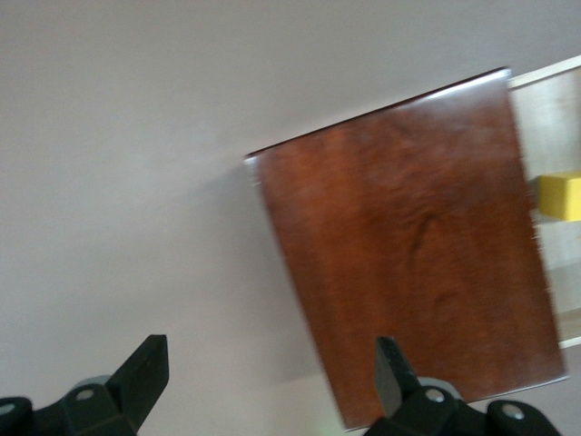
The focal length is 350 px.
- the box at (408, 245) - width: 9.8in.
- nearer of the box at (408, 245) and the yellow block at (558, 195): The box.
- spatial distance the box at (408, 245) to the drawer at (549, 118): 14.3in.
